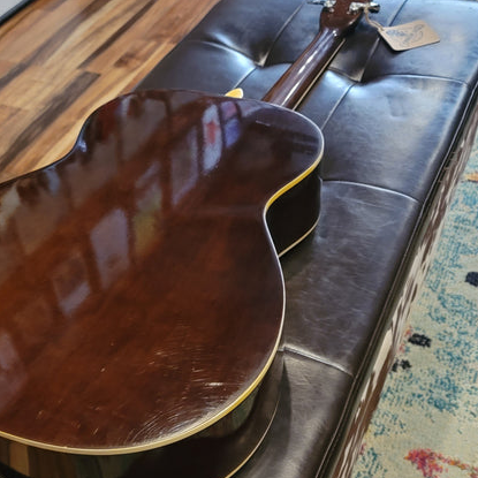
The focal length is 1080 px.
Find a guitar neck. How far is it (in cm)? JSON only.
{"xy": [305, 69], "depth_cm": 152.2}
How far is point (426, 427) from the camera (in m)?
1.482
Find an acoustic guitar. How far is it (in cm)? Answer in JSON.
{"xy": [118, 290], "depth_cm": 116.9}
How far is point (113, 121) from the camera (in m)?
1.394
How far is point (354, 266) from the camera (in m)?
1.286
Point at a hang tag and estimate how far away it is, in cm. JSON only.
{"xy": [408, 35], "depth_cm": 160.4}
